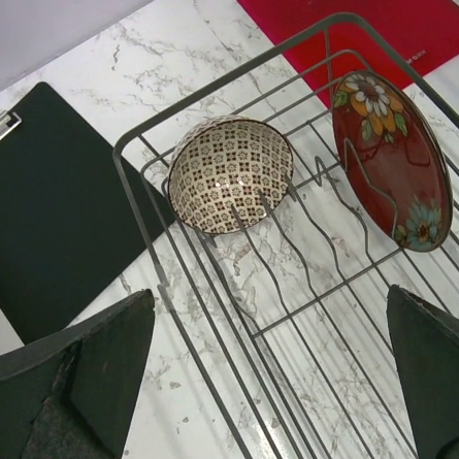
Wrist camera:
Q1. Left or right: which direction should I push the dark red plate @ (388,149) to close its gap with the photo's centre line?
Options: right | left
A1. left

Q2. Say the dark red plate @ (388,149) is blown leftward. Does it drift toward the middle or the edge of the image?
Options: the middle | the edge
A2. the middle

